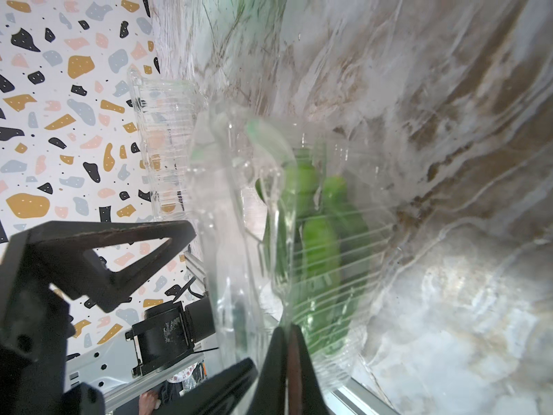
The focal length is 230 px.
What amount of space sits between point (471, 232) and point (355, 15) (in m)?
0.133

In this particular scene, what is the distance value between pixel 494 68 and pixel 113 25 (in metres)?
0.811

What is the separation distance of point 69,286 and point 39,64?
2.155 feet

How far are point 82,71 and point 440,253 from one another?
2.595 feet

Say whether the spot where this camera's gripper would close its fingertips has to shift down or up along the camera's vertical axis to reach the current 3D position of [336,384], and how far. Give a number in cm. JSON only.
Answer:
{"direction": "down", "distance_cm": 9.7}

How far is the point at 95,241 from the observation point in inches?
5.60

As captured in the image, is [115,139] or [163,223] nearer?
[163,223]

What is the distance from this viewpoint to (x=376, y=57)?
0.133 m

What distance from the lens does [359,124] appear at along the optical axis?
0.492 feet

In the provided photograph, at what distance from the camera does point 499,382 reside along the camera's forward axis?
109mm

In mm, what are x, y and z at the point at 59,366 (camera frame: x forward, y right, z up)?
(118, -105, -72)

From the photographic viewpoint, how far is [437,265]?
12.4 cm

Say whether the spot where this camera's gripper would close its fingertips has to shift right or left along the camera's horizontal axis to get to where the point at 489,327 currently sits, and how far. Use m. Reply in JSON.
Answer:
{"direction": "right", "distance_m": 0.099}

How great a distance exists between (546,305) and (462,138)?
7.4 centimetres

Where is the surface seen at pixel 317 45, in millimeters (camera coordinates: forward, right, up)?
(168, 30, 110)

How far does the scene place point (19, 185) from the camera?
53.8cm

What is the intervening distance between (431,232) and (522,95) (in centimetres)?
6.7

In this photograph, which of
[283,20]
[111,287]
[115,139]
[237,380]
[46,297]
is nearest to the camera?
[237,380]

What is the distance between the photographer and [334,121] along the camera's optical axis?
6.55 inches

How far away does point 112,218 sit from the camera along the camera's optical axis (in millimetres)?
627

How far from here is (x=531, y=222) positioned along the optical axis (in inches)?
3.58

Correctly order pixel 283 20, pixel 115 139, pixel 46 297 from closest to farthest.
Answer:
pixel 46 297, pixel 283 20, pixel 115 139

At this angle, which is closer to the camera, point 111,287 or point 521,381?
point 521,381

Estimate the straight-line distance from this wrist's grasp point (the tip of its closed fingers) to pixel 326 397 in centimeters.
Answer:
18.8

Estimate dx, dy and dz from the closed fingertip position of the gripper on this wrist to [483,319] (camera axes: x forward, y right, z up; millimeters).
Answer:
(15, 97, -2)

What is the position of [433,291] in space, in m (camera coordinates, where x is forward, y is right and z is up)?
(0.128, 0.089, -0.044)

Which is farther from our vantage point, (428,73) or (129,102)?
(129,102)
